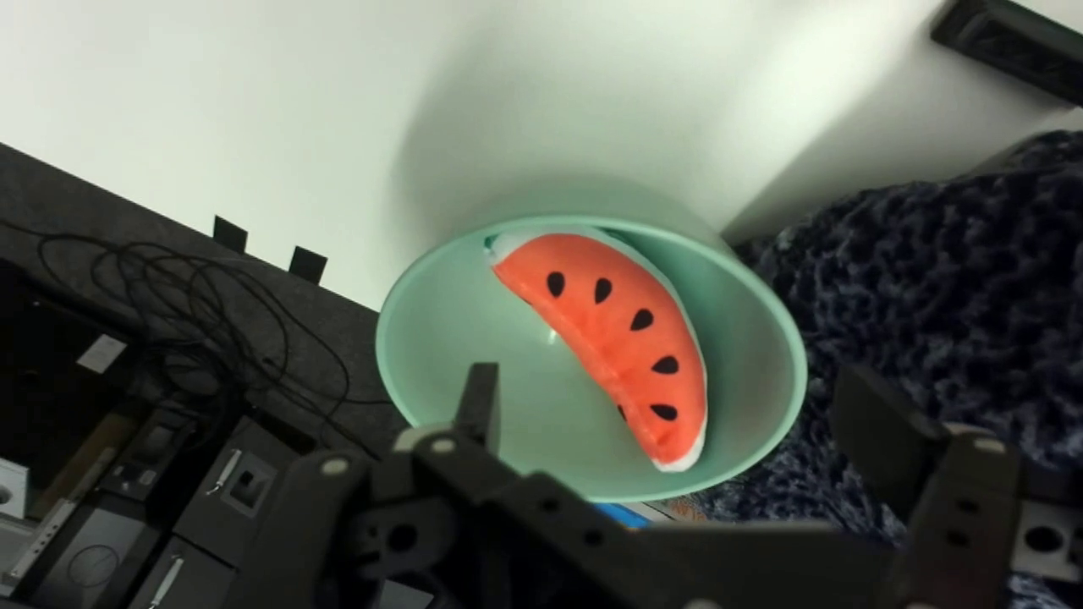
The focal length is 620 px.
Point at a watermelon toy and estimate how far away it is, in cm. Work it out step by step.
Pixel: (623, 326)
Edge pixels: (541, 234), (704, 428)
Size in pixels = √((704 − 541)² + (428 − 234)²) = 253 px
Physical size ≈ 11.0 cm
Distance = focal length × physical size ÷ size in pixels = 620 × 11.0 ÷ 253 = 27.0 cm
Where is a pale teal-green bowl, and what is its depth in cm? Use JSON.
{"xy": [405, 339], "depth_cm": 25.4}
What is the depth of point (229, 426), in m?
1.66
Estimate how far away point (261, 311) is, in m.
1.46
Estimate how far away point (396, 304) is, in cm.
22.7
